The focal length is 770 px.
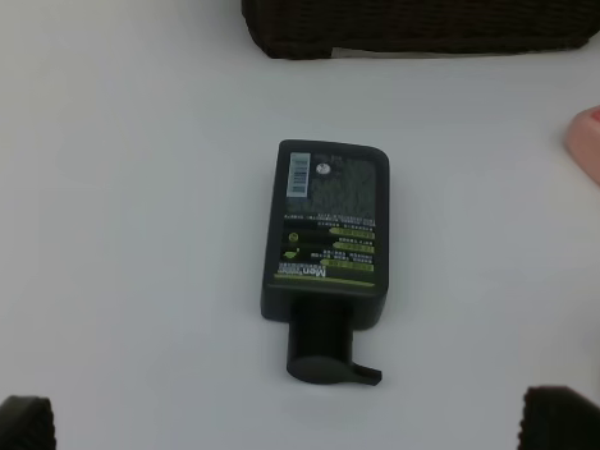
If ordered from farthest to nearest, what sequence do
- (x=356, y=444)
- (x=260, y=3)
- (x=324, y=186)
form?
(x=260, y=3) → (x=324, y=186) → (x=356, y=444)

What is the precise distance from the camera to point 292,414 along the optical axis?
0.382 metres

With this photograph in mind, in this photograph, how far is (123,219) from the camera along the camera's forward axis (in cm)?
44.3

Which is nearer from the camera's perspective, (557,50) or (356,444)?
(356,444)

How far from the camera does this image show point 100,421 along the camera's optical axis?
37.4 centimetres

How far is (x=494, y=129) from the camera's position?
503 mm

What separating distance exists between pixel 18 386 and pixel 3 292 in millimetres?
57

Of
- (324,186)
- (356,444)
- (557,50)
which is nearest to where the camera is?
(356,444)

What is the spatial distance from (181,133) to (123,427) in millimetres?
191

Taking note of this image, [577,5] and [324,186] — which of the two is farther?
[577,5]

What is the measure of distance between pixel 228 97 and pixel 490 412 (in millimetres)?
252

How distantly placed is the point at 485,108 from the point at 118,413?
30.2cm

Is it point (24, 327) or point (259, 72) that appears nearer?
point (24, 327)

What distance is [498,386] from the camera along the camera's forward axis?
0.400 m

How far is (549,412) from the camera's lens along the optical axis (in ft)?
0.366

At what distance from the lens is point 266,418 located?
380 millimetres

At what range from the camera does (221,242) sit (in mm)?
439

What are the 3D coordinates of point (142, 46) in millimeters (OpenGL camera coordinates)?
(-107, 121, -525)

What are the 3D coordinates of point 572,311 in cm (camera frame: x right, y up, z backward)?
(14.7, -4.7, -42.9)

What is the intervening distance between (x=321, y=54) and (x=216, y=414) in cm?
25.9

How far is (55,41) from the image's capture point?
1.715 ft

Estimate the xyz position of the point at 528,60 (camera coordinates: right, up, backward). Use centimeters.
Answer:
(15.6, 11.2, -54.1)

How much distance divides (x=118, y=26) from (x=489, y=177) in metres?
0.270
